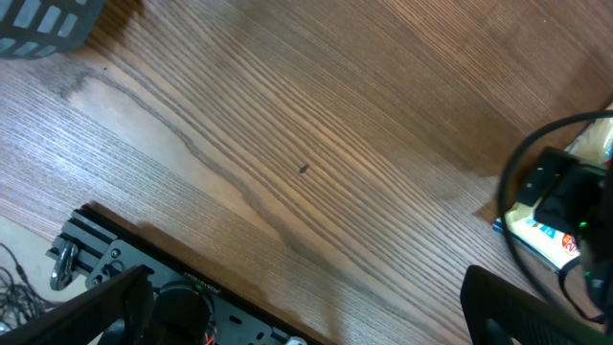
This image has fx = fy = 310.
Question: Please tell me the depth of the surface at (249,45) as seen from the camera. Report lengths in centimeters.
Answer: Approx. 31.3 cm

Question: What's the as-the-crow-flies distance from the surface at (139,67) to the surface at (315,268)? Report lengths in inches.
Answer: Approx. 11.4 in

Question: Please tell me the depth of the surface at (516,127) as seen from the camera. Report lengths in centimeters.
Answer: Approx. 35.5 cm

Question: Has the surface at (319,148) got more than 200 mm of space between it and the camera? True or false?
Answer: True

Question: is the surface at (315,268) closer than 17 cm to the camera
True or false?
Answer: False

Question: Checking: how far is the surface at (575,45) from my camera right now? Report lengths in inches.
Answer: Approx. 13.4 in

